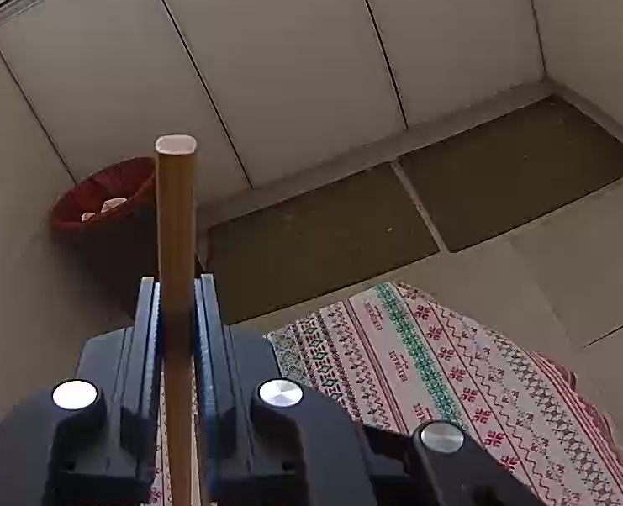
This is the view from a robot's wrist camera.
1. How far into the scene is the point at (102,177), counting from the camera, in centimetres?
Roughly 109.7 centimetres.
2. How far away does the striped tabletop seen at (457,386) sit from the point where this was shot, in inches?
About 18.5 inches from the camera.
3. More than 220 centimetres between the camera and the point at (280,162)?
No.
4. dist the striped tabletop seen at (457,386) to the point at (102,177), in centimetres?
approx 92.7 centimetres
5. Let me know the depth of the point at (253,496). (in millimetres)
It's roughly 74 millimetres from the lens.
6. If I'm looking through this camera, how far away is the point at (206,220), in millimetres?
About 1290 millimetres from the camera.
